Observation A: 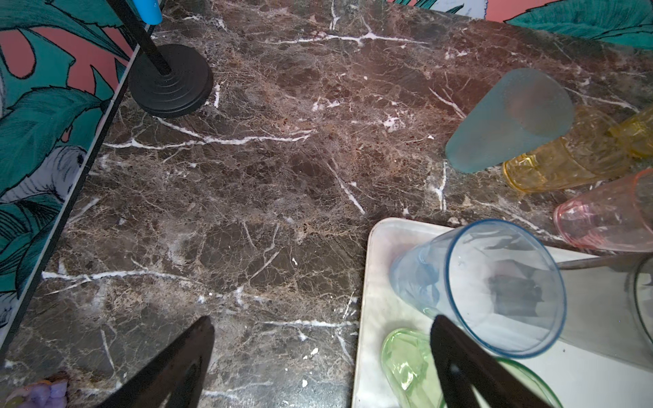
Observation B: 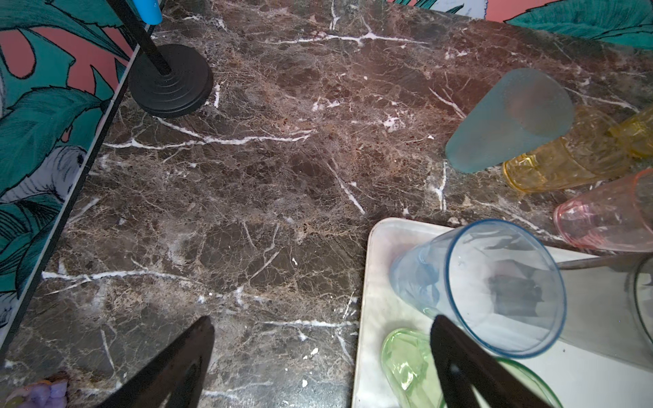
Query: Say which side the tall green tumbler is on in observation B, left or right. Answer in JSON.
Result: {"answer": "right"}
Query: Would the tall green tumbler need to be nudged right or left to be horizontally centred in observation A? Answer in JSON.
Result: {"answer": "left"}
